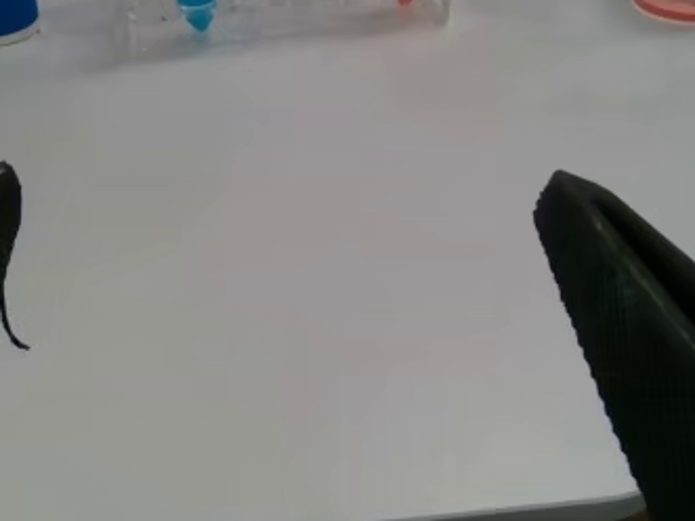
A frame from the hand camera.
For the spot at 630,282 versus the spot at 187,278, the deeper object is the spot at 187,278.
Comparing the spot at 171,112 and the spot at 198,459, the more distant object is the spot at 171,112.
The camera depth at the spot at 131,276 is 308 millimeters.
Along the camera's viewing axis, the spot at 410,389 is 272 millimeters out.
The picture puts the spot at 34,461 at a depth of 241 millimeters.
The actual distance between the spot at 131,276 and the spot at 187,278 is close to 27 millimeters.
